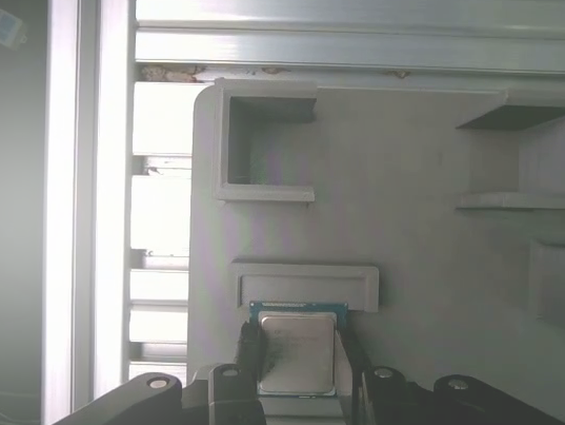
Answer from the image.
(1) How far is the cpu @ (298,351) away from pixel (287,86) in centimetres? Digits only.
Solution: 10
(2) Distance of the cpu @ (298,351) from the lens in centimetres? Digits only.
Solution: 16
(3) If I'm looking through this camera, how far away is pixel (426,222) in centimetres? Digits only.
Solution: 17
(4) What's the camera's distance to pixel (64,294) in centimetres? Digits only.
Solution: 18
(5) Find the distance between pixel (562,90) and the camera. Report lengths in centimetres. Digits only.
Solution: 18
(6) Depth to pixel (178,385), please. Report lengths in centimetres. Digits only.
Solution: 10
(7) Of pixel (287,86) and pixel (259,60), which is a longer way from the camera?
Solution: pixel (259,60)
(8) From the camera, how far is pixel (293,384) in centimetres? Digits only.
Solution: 16
